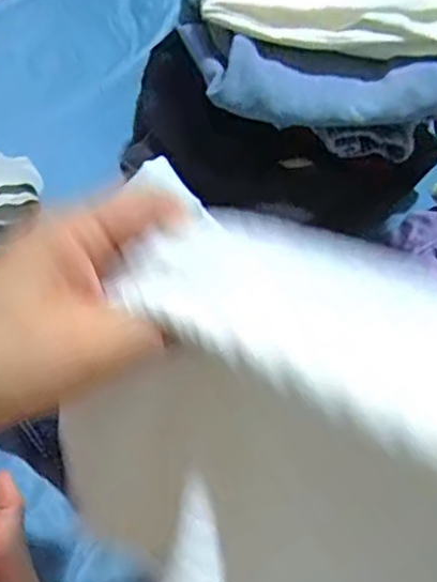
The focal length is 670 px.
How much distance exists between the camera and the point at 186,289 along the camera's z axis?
24.9cm

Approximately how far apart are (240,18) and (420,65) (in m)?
0.147

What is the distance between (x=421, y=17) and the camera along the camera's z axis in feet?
1.844

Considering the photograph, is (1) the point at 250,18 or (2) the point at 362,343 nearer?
(2) the point at 362,343

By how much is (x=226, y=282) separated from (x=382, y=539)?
314 millimetres

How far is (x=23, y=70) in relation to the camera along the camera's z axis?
871mm

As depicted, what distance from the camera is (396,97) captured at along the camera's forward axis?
1.889 ft

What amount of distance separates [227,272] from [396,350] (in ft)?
0.248

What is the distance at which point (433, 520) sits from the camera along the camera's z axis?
1.546 ft

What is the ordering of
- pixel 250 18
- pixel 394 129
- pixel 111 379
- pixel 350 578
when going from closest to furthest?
pixel 111 379, pixel 350 578, pixel 250 18, pixel 394 129

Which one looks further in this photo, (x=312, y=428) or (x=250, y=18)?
(x=250, y=18)

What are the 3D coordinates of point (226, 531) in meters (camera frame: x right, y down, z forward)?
(0.007, 0.181, 0.484)

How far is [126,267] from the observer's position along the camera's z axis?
9.89 inches

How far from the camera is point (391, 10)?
1.837 ft

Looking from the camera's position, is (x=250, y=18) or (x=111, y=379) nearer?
(x=111, y=379)

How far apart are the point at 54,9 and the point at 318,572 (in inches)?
31.24

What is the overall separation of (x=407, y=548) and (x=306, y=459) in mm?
94

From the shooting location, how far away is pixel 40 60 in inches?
35.02

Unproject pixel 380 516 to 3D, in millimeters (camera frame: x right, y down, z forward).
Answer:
(119, 166, 482)

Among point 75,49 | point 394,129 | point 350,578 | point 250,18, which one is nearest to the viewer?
point 350,578

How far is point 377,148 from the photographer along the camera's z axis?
2.099ft

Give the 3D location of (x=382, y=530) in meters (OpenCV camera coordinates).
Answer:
(0.120, 0.175, 0.478)

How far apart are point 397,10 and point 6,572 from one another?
1.700 ft
